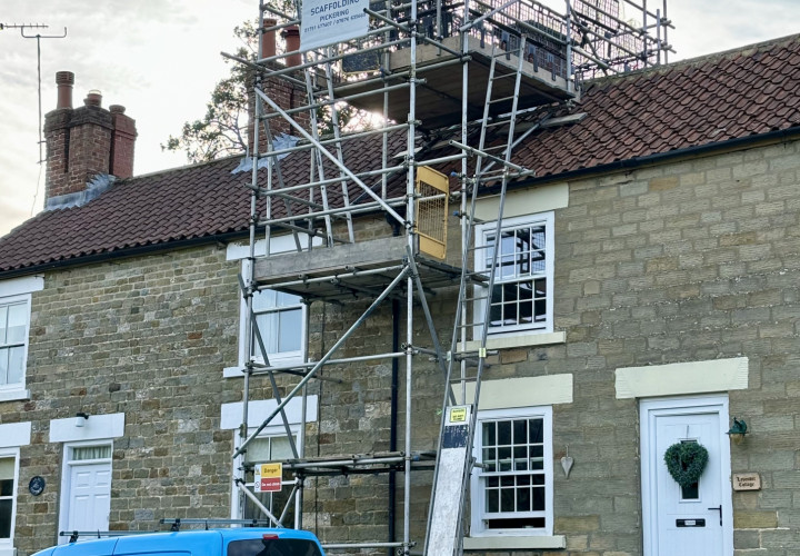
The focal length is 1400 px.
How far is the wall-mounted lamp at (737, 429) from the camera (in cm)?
1508.2
